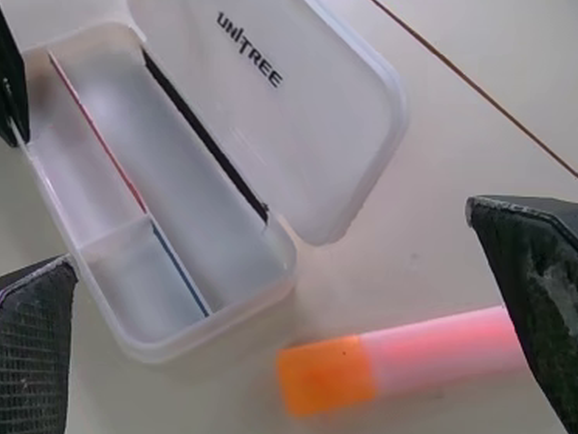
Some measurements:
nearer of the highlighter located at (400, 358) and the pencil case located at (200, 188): the highlighter
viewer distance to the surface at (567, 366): 3 in
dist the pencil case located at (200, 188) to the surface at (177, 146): 1 in
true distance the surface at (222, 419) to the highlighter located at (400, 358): 3 in
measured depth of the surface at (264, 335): 10 in
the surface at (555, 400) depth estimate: 3 in
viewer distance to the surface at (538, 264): 3 in
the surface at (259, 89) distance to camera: 11 in
